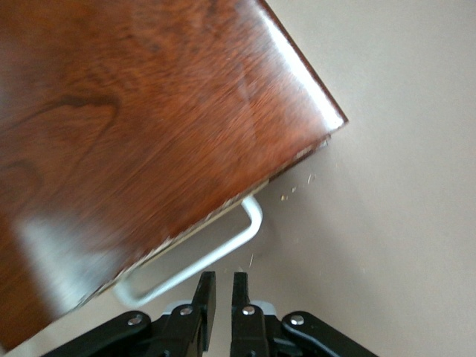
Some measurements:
gripper lateral delta to the white handle at (251, 207) - Right by 2.0 centimeters
Up/down (gripper camera) from the gripper axis to the white handle at (251, 207) - Up
the white handle at (251, 207) forward distance from tips along the approach axis - 8.1 centimeters
